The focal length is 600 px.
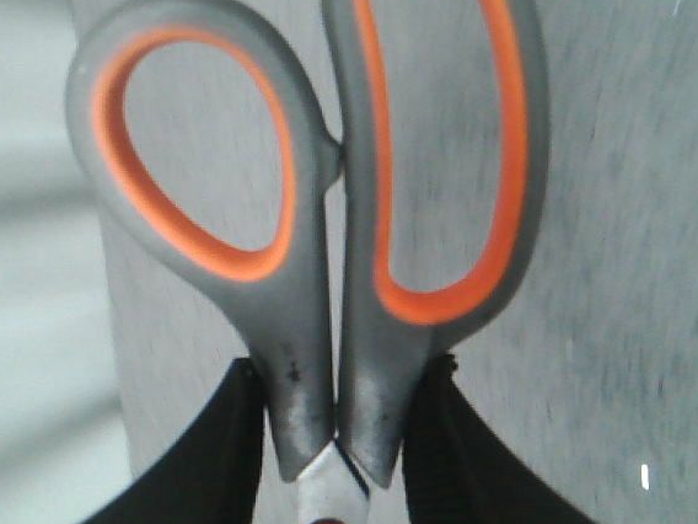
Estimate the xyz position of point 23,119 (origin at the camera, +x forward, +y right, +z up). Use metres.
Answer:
(0.399, -0.216, 0.094)

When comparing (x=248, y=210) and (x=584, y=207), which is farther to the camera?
(x=248, y=210)

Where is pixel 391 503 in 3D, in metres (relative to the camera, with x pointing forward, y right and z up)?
(0.366, 0.025, -0.142)

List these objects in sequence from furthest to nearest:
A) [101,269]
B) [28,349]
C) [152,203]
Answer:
1. [101,269]
2. [28,349]
3. [152,203]

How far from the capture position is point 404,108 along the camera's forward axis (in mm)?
318

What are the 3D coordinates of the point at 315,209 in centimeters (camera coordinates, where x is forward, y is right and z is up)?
(9.6, -0.5, 0.8)

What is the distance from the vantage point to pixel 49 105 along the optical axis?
416 mm

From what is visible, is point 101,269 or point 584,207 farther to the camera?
point 101,269

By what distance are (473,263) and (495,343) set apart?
42 millimetres

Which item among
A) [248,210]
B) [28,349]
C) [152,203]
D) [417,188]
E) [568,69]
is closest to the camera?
[152,203]

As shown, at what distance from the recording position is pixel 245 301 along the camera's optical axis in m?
0.099

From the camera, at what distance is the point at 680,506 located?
28.1cm

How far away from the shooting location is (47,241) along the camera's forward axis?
421mm

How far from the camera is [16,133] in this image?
1.306ft

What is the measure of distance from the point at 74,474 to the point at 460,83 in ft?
1.241

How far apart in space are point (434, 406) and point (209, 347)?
0.347 meters

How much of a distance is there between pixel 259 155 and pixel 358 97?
0.286 meters

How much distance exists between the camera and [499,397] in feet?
1.042

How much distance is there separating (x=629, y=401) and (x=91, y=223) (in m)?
0.372

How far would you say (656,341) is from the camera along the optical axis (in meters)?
0.275

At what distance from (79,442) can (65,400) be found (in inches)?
1.28

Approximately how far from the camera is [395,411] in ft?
0.348

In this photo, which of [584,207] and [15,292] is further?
[15,292]
